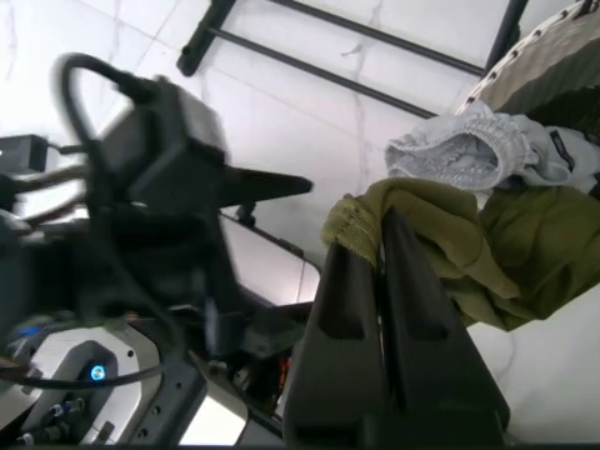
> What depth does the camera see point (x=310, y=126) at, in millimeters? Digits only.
989
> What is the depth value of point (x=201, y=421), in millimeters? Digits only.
411
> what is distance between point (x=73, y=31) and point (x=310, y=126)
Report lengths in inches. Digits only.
31.7
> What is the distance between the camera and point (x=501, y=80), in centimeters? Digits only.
48.3
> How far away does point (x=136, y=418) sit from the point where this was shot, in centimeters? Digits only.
43.8
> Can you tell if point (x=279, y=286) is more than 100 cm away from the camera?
No.
